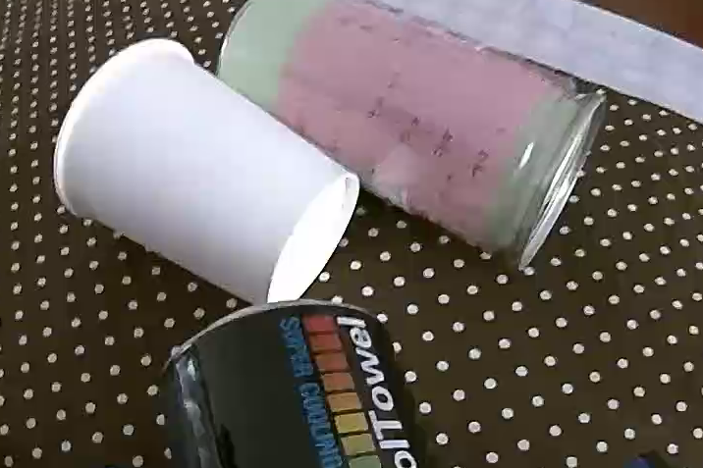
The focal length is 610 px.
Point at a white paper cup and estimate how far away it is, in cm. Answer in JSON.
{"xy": [167, 157], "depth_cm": 17.5}
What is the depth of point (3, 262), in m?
0.219
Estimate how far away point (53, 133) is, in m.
0.259
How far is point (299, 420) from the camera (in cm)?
12.5
